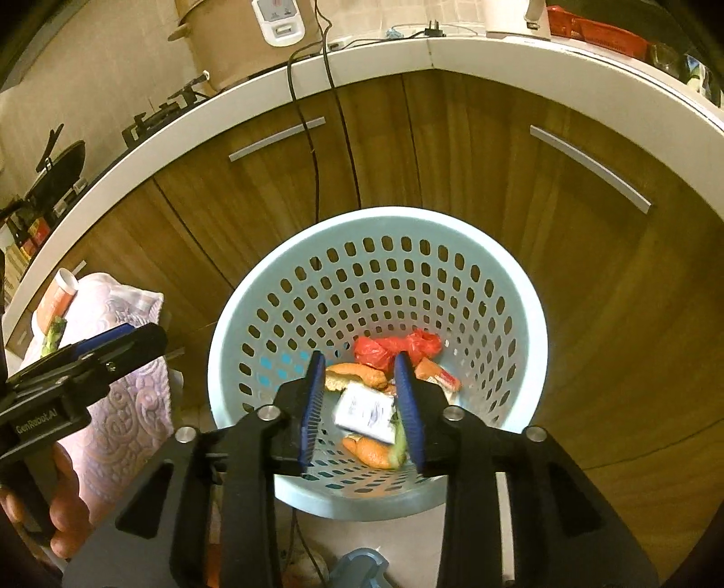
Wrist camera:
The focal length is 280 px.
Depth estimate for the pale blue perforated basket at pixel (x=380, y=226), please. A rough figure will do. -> Its depth is about 28 centimeters.
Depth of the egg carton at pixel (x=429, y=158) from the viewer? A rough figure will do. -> I can't find the egg carton in this picture.
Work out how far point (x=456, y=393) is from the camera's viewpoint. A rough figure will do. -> I'd say 34 centimeters.
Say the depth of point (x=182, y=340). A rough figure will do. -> Roughly 57 centimeters.
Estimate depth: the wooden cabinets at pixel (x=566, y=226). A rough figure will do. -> Around 22 centimeters.
